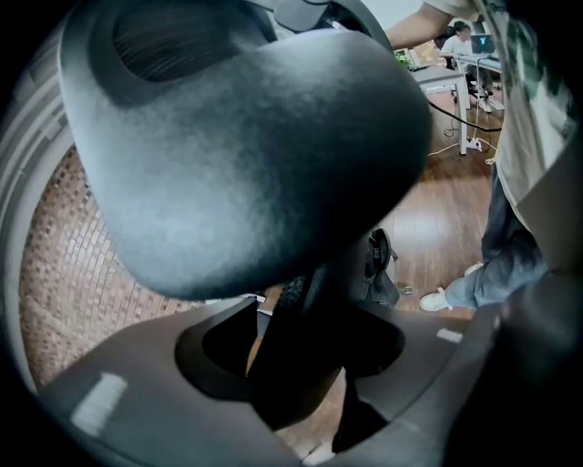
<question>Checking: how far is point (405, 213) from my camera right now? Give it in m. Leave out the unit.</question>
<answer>0.930</answer>
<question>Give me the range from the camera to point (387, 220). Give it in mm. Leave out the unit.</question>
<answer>1011</answer>
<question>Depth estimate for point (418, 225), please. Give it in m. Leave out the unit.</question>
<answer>0.833</answer>
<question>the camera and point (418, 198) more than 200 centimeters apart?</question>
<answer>No</answer>
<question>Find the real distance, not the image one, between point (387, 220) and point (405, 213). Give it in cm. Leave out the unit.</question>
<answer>16.2</answer>
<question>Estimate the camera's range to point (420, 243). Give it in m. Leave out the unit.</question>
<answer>0.777</answer>
